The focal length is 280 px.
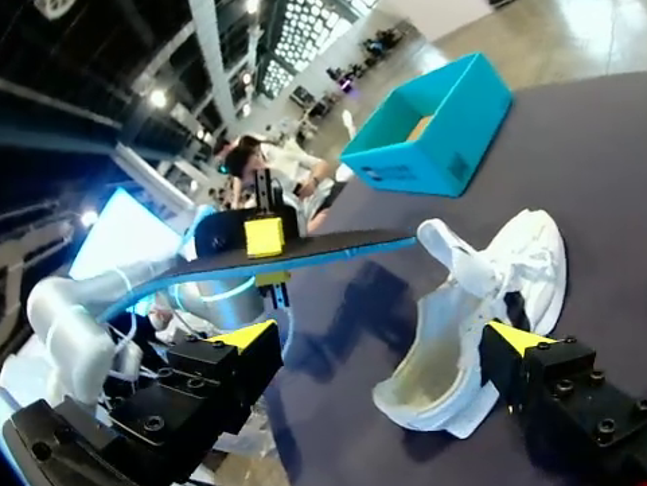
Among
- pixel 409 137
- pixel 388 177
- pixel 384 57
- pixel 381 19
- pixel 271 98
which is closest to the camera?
pixel 388 177

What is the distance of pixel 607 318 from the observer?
16.7 centimetres

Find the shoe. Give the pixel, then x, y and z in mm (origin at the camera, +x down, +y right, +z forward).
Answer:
(471, 323), at (73, 125, 215)

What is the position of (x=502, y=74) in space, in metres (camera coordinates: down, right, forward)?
(-1.613, 1.629, 1.938)

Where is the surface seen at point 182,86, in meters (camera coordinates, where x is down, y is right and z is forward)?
(-3.737, -3.800, 5.747)

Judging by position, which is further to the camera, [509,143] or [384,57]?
[384,57]

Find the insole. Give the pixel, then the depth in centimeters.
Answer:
(322, 251), 15.8 centimeters

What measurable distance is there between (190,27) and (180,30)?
0.834ft

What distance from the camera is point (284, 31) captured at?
625.1 centimetres

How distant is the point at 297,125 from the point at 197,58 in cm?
330.9

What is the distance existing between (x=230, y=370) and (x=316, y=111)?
24.043 feet

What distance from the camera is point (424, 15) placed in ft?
12.71

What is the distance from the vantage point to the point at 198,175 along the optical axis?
7.06 meters

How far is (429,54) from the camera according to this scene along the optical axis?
3983mm

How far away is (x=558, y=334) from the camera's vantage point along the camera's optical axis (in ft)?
0.69

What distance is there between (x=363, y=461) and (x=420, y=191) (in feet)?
1.73

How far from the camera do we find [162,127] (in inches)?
243.88

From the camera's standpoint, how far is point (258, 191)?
260mm

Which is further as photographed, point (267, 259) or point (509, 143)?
point (509, 143)
